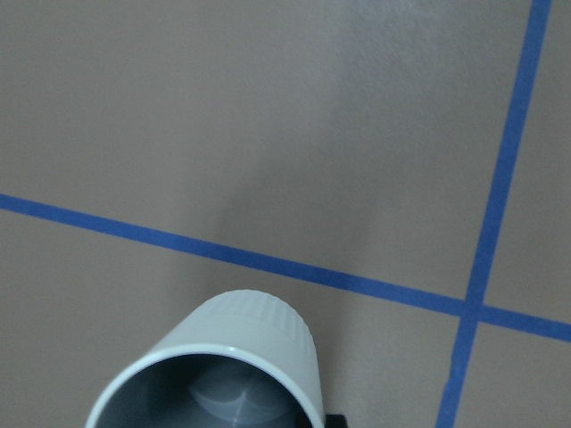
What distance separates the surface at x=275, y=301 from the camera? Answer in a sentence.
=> The distance between the lens and the surface at x=275, y=301 is 7.1 in.
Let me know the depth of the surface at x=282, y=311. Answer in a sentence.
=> Along the camera's viewing axis, the surface at x=282, y=311 is 6.8 in out.
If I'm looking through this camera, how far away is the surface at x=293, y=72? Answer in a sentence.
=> In this image, the depth of the surface at x=293, y=72 is roughly 9.8 in.
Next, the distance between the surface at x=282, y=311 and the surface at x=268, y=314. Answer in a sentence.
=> From the surface at x=282, y=311 to the surface at x=268, y=314 it is 0.5 in.
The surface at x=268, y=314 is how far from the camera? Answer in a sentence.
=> Measured from the camera, the surface at x=268, y=314 is 6.3 in away.
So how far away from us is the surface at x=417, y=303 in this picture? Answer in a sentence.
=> The surface at x=417, y=303 lies at roughly 9.5 in from the camera.
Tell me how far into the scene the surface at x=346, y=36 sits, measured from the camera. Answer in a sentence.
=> The camera is separated from the surface at x=346, y=36 by 9.5 in.
